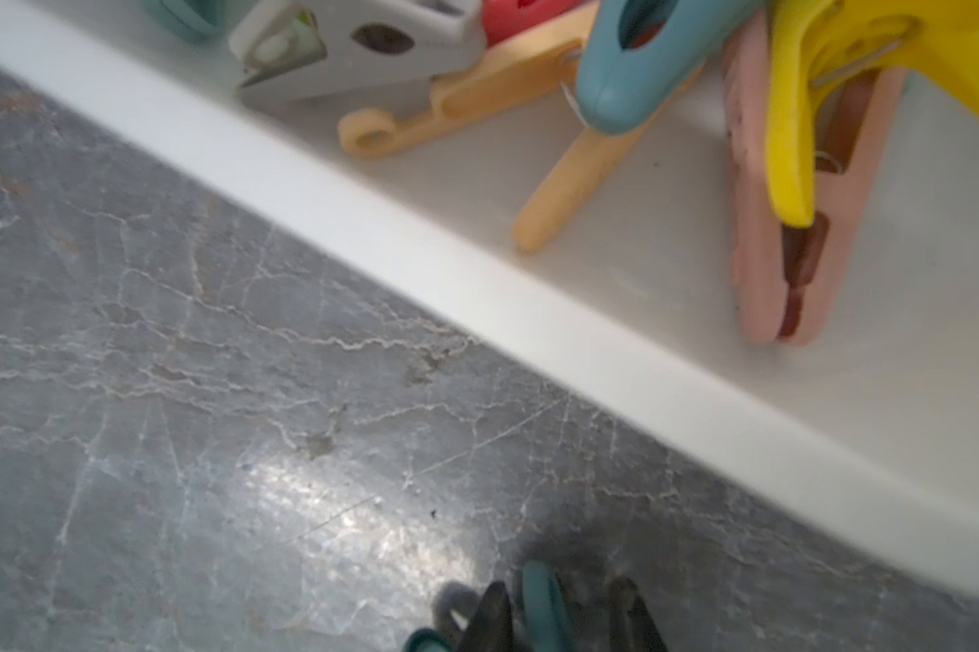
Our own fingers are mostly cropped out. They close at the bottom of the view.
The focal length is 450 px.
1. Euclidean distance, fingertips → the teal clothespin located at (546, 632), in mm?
4 mm.
